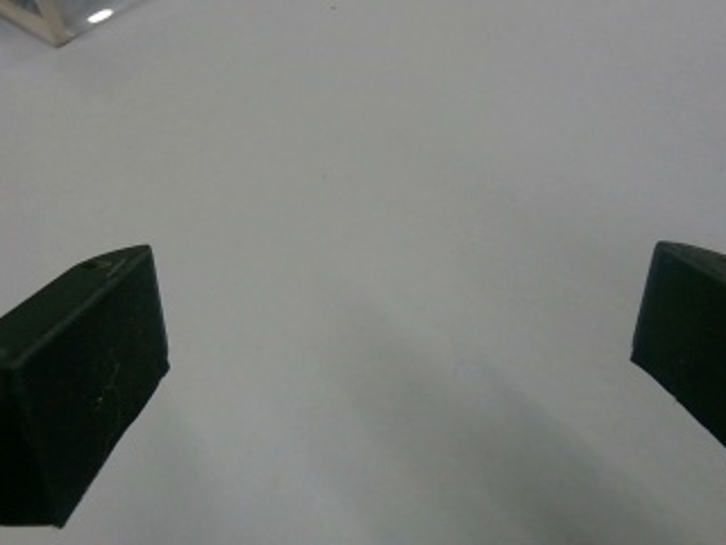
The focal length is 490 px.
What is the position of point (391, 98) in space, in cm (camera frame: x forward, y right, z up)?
(23.5, 1.4, 8.3)

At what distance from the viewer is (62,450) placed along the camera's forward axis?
0.063m

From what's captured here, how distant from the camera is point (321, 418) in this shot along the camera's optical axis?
0.147 metres

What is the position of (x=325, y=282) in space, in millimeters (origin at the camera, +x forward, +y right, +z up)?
(177, -13, -4)

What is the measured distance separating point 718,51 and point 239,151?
0.217 metres

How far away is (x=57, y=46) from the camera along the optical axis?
0.339 m

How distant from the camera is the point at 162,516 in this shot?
0.139 metres

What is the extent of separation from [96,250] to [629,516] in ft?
0.690

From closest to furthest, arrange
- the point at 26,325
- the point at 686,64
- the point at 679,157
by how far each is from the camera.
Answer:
the point at 26,325, the point at 679,157, the point at 686,64

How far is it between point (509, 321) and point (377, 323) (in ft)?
0.137

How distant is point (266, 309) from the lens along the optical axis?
0.175m

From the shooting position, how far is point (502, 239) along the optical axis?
173 millimetres

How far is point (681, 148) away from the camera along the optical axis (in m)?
0.183

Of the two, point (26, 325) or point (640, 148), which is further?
point (640, 148)

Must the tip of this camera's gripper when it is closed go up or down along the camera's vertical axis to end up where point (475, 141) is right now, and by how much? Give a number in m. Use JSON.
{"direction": "up", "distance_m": 0.061}

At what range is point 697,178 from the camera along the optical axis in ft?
0.569

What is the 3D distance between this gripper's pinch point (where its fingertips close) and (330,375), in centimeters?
5.3

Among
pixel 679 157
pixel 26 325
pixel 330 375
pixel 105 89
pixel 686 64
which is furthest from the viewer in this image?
pixel 105 89

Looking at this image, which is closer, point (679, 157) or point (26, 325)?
point (26, 325)

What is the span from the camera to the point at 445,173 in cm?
19.8

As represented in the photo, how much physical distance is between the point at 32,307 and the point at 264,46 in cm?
26.0

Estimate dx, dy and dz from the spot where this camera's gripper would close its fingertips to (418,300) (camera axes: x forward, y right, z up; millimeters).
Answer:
(53, 9, -3)

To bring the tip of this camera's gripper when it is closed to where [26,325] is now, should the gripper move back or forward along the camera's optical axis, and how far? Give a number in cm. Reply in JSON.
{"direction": "back", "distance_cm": 4.9}

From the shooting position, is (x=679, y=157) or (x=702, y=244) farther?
(x=679, y=157)

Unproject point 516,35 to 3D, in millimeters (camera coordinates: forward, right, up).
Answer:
(248, 77, 120)

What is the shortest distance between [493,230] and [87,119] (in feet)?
0.771

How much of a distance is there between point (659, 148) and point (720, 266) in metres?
0.129
